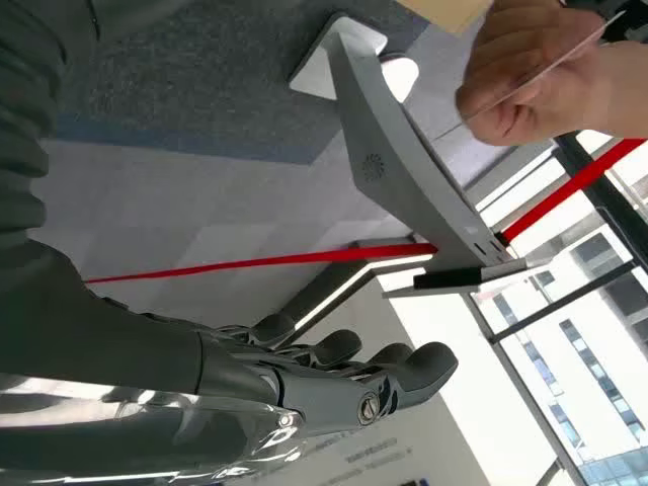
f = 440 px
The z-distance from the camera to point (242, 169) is 202.7 centimetres.
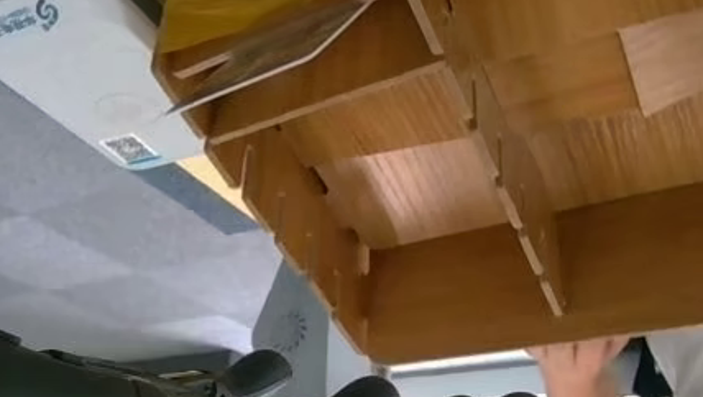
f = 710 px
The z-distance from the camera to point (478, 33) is 24.1 centimetres.
